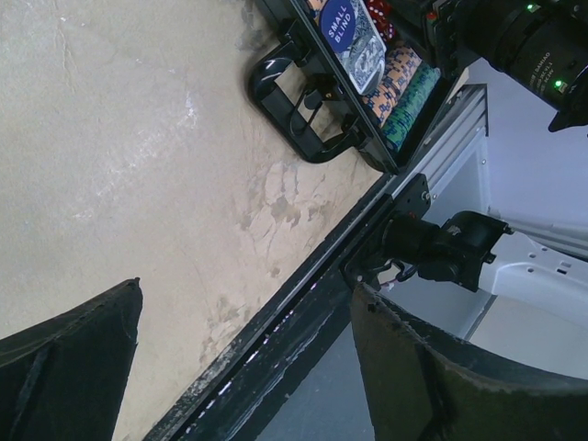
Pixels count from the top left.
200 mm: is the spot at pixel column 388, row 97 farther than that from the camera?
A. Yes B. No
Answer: A
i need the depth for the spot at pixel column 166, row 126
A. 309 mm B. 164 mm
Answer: A
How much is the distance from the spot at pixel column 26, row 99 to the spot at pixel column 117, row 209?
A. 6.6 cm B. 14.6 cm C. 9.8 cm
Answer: C
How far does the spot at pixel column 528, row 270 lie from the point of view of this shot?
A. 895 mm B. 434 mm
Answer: B
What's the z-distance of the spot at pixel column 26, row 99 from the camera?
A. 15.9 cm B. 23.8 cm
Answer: B
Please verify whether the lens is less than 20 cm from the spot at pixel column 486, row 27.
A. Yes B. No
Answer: B
